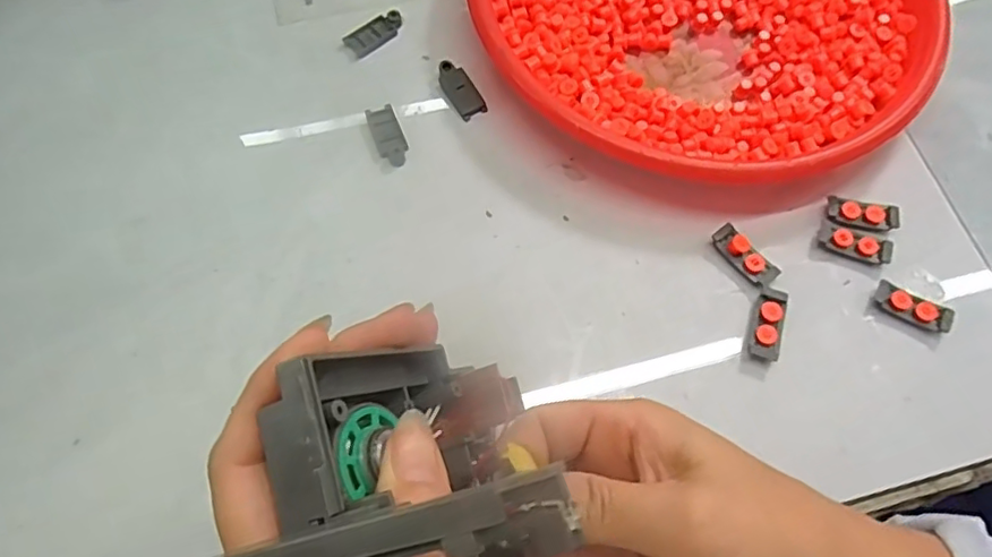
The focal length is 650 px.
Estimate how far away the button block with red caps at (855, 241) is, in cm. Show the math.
Endpoints: (817, 233), (892, 254)
Real size ≈ 3.8 cm
Apparent size = √((892 - 817)² + (254 - 233)²) = 78 px
Depth = focal length × real size / apparent size = 650 × 3.8 / 78 = 31.7 cm
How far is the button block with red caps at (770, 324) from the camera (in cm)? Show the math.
Endpoints: (772, 288), (760, 361)
Real size ≈ 3.4 cm
Apparent size = √((772 - 760)² + (361 - 288)²) = 74 px
Depth = focal length × real size / apparent size = 650 × 3.4 / 74 = 29.9 cm
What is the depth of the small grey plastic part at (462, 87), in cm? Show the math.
Endpoints: (441, 61), (476, 114)
Real size ≈ 3.5 cm
Apparent size = √((476 - 441)² + (114 - 61)²) = 64 px
Depth = focal length × real size / apparent size = 650 × 3.5 / 64 = 35.5 cm
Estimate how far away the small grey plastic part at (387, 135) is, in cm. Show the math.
Endpoints: (376, 109), (400, 166)
Real size ≈ 3.2 cm
Apparent size = √((400 - 376)² + (166 - 109)²) = 62 px
Depth = focal length × real size / apparent size = 650 × 3.2 / 62 = 33.5 cm
